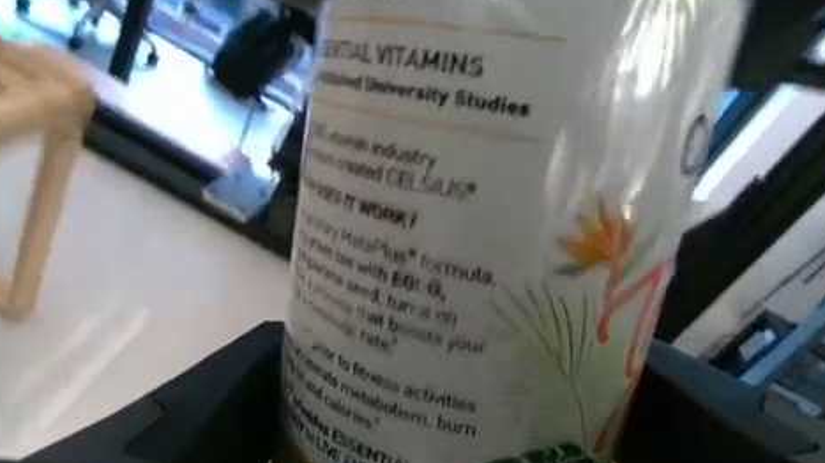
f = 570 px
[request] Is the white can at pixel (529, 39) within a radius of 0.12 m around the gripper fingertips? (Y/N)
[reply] Y.
